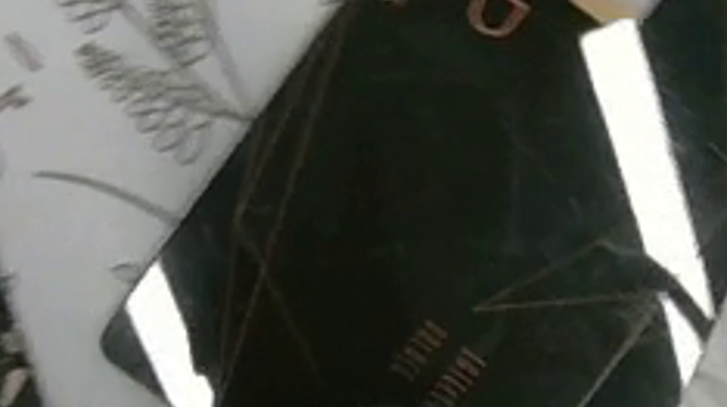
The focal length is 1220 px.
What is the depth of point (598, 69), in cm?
15.1
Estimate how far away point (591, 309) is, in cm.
15.3
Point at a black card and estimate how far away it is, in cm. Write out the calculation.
Pixel: (492, 203)
Edge pixels: (281, 91), (681, 381)
Size in the image = √((681 - 281)² + (381 - 91)²) = 494 px
Actual size ≈ 6.2 cm
Distance from the camera = focal length · actual size / size in the image = 1220 · 6.2 / 494 = 15.3 cm
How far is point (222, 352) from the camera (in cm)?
15.3
